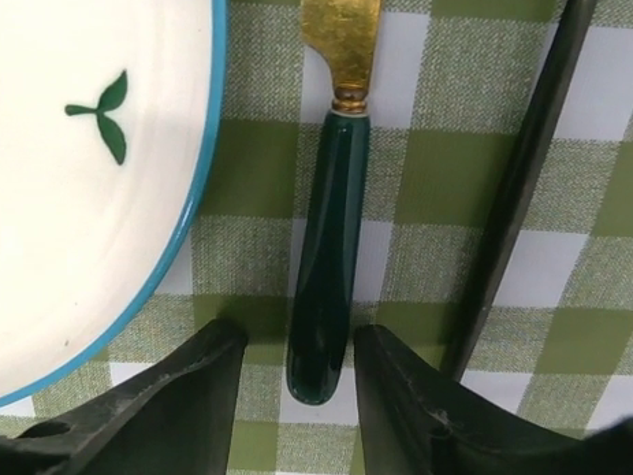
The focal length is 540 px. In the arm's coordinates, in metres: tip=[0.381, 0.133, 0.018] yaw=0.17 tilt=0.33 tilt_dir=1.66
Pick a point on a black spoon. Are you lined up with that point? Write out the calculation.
Black spoon: pixel (527, 167)
Going straight down, the gripper lands at: (295, 332)
Gap right in the image ~ 0.052 m
Gap up in the image ~ 0.051 m
Image right, in the arm's axes = (cos(yaw), sin(yaw)) = (cos(0.17), sin(0.17)) = (0.986, 0.169)
Image up, in the arm's axes = (-sin(yaw), cos(yaw)) = (-0.169, 0.986)
Move = gap right * image right + gap up * image up = 0.052 * (0.986, 0.169) + 0.051 * (-0.169, 0.986) = (0.043, 0.059) m
Goal = tip + move = (0.381, 0.133) + (0.043, 0.059) = (0.424, 0.192) m
Distance to move = sqrt(0.043**2 + 0.059**2) = 0.073 m
Lined up (within 0.02 m)? 0.073 >= 0.02, so no
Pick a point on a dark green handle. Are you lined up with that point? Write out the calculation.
Dark green handle: pixel (327, 236)
Going straight down, the gripper lands at: (295, 332)
Gap right in the image ~ 0.008 m
Gap up in the image ~ 0.034 m
Image right, in the arm's axes = (cos(yaw), sin(yaw)) = (cos(0.17), sin(0.17)) = (0.986, 0.169)
Image up, in the arm's axes = (-sin(yaw), cos(yaw)) = (-0.169, 0.986)
Move = gap right * image right + gap up * image up = 0.008 * (0.986, 0.169) + 0.034 * (-0.169, 0.986) = (0.002, 0.035) m
Goal = tip + move = (0.381, 0.133) + (0.002, 0.035) = (0.383, 0.168) m
Distance to move = sqrt(0.002**2 + 0.035**2) = 0.035 m
Lined up (within 0.02 m)? 0.035 >= 0.02, so no
